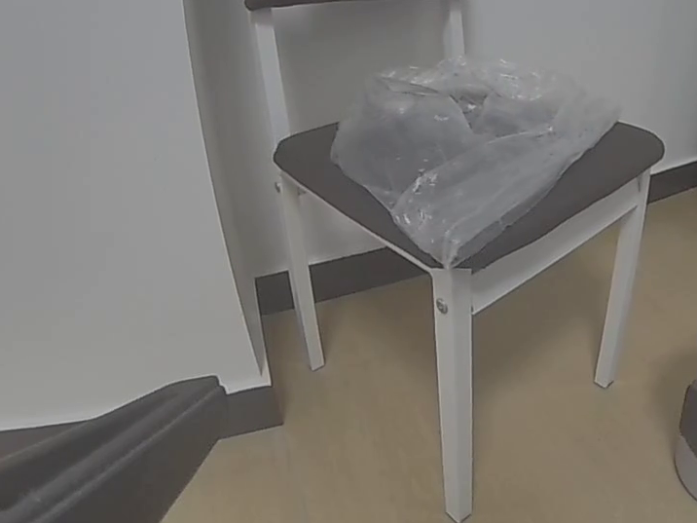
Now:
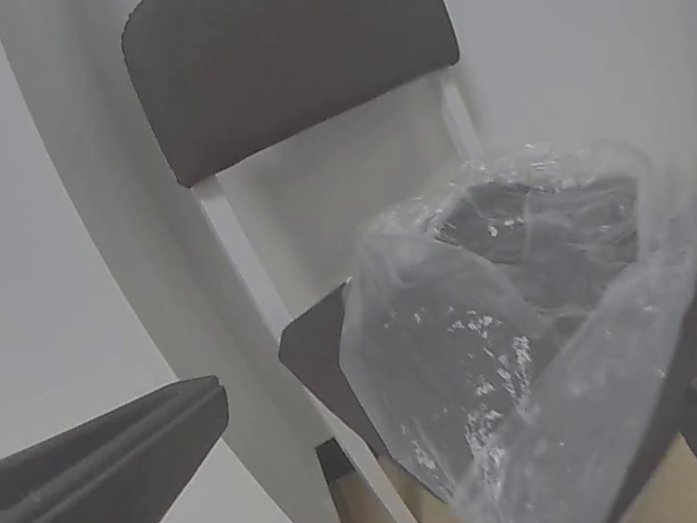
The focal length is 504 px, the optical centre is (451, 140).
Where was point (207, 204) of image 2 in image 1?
[259, 28]
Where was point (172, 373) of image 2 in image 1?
[201, 131]
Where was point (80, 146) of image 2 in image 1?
out of view
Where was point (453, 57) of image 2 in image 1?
out of view
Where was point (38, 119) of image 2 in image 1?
out of view
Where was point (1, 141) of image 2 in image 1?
out of view
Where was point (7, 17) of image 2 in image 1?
out of view
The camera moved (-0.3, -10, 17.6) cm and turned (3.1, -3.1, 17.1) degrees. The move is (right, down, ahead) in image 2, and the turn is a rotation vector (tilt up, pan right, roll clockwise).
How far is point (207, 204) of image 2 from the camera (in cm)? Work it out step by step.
In image 1: (259, 28)
Lens distortion: too large to triangulate
Estimated depth: about 46.3 cm
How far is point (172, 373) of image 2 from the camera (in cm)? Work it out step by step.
In image 1: (201, 131)
Lens distortion: too large to triangulate
Estimated depth: about 37.4 cm
